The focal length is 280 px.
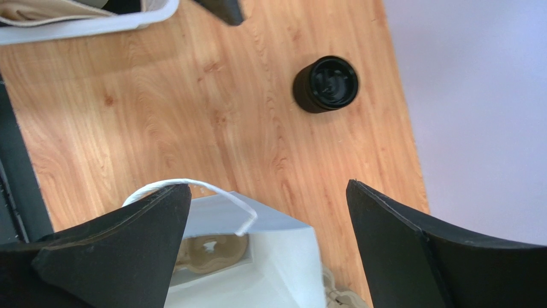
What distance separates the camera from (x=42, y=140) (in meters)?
0.385

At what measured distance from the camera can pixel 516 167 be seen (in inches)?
18.45

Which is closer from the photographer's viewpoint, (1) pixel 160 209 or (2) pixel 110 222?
(2) pixel 110 222

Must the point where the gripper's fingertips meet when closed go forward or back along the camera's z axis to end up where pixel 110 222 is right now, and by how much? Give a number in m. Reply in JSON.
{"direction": "back", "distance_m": 0.062}

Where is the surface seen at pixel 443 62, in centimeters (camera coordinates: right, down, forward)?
(33.8, -17.7, 53.3)

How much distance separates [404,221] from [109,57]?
47.0 centimetres

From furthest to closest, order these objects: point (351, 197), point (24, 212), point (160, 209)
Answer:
point (24, 212)
point (351, 197)
point (160, 209)

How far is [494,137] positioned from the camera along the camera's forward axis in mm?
486

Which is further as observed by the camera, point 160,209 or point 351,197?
point 351,197

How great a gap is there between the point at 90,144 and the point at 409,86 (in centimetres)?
63.2

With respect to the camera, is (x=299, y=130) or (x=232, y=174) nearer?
(x=232, y=174)

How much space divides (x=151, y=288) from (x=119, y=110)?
38.9cm

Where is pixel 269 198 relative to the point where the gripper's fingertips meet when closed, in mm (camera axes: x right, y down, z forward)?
(0, 66, 358)

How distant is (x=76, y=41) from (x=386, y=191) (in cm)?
63.1

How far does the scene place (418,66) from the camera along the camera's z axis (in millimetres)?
581

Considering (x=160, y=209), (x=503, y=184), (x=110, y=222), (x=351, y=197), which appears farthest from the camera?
(x=503, y=184)

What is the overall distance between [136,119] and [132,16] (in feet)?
0.511

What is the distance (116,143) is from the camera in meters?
0.419

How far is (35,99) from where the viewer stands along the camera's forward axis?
1.258 feet

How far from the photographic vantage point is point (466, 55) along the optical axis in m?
0.492

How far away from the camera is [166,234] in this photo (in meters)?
0.114

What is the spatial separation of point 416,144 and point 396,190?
11.9 cm

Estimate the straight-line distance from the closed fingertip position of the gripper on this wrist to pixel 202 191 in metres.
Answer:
0.337

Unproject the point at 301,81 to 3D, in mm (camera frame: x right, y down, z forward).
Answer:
(54, -124, 482)

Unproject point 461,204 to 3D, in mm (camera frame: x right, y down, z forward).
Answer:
(405, 109, 578)

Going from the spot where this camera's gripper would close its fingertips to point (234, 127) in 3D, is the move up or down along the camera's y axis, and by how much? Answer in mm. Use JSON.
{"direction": "up", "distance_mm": 62}

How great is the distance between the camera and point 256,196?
0.498 metres
